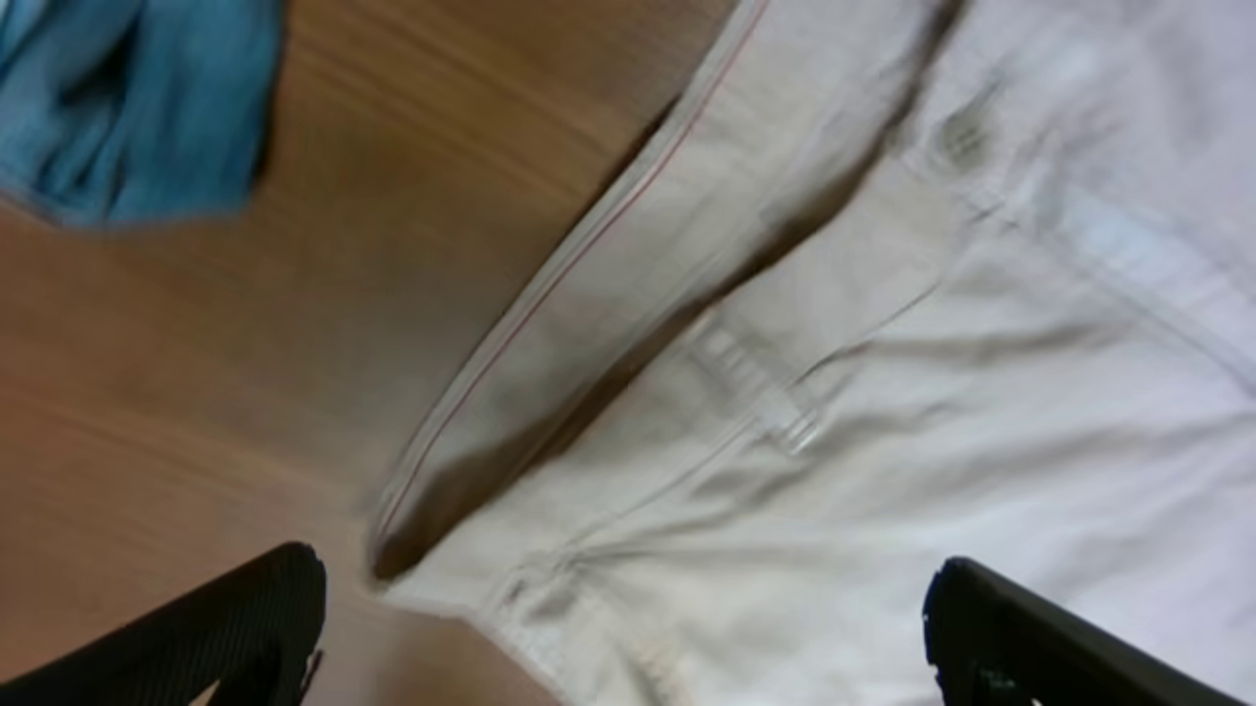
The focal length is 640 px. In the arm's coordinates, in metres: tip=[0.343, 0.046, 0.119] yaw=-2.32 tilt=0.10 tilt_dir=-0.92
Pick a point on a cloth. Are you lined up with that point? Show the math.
Cloth: at (138, 77)
Spot straight below the gripper: (621, 324)
Offset right in the picture ≈ -0.123 m
Offset up in the picture ≈ 0.074 m
Picture right, in the arm's axes = (cos(yaw), sin(yaw)) = (cos(-2.32), sin(-2.32)) = (-0.681, -0.732)
Picture up, in the arm's axes = (-sin(yaw), cos(yaw)) = (0.732, -0.681)
Move = offset right × picture right + offset up × picture up = -0.123 × (-0.681, -0.732) + 0.074 × (0.732, -0.681) = (0.138, 0.040) m
Target = tip + move = (0.343, 0.046) + (0.138, 0.040) = (0.481, 0.086) m
Length of the move = √(0.138² + 0.040²) = 0.144 m
Lined up (within 0.02 m)? 0.144 ≥ 0.02, so no
